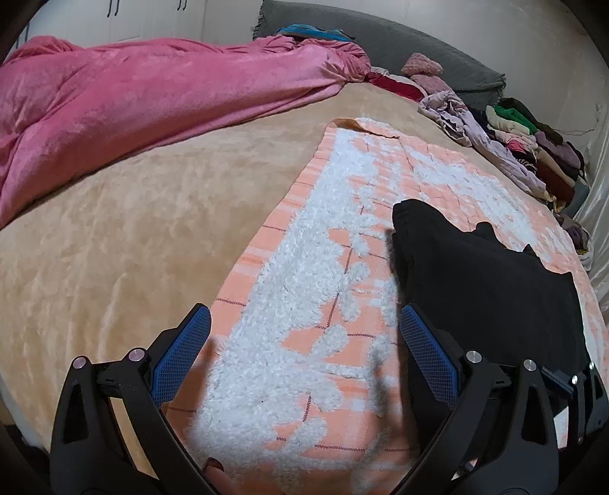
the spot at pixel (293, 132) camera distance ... 0.37 m
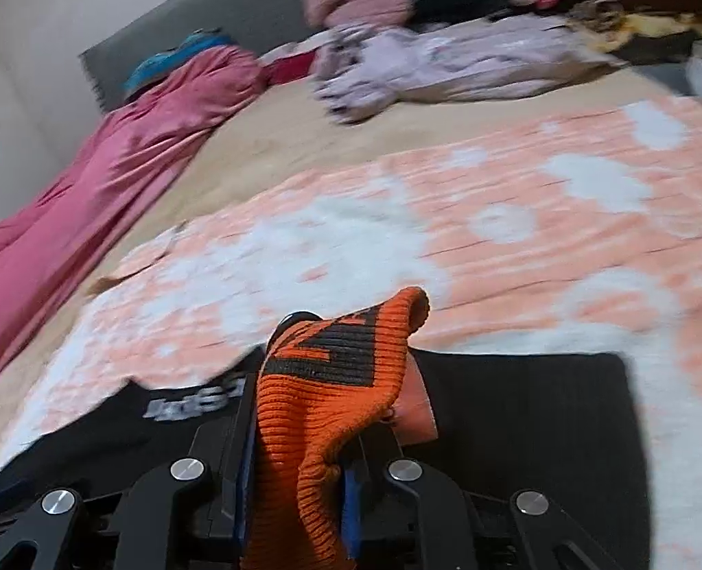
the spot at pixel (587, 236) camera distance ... 0.32 m
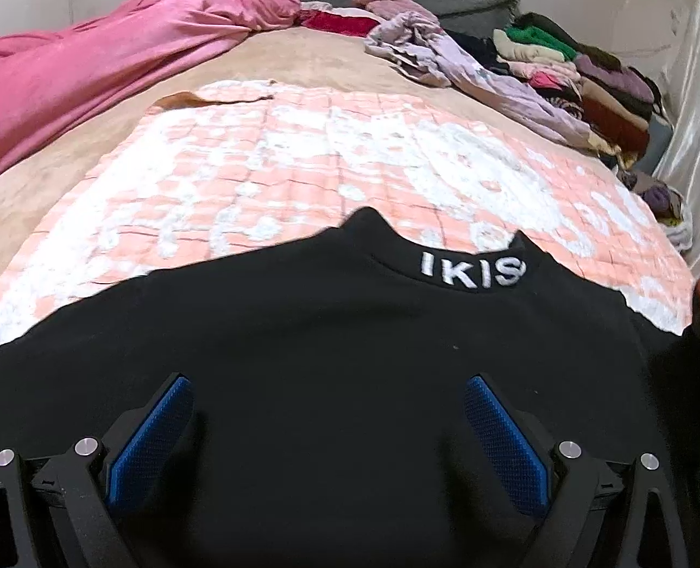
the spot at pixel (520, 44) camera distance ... 1.21 m
